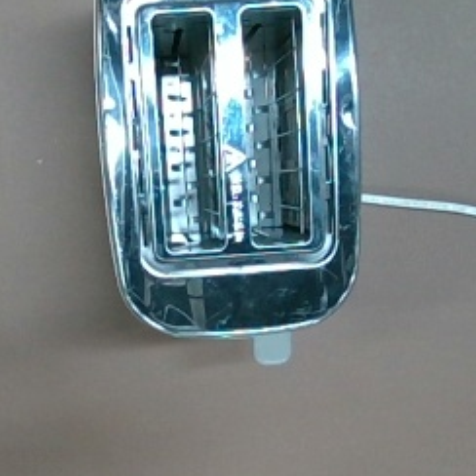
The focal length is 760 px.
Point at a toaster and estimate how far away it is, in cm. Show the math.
Pixel: (229, 123)
Edge pixels: (101, 129), (356, 119)
Span in the image = √((356 − 101)² + (129 − 119)²) = 255 px
Actual span ≈ 15.1 cm
Depth = focal length × actual span ÷ span in the image = 760 × 15.1 ÷ 255 = 45.0 cm
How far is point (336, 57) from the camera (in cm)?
44.0
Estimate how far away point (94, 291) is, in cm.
63.8
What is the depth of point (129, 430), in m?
0.66
